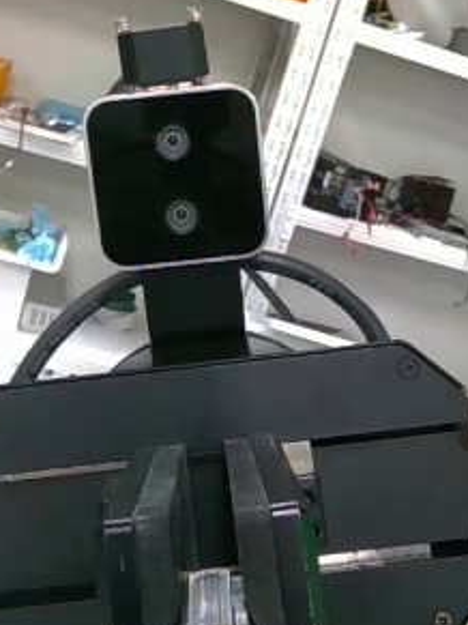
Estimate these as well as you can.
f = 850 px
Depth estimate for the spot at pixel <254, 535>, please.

approx. 12.2 centimeters

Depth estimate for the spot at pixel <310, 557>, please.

approx. 12.4 centimeters

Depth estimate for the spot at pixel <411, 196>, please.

approx. 282.8 centimeters

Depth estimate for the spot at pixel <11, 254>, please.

approx. 234.9 centimeters

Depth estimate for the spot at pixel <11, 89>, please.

approx. 243.5 centimeters

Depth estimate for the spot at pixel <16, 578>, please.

approx. 18.4 centimeters

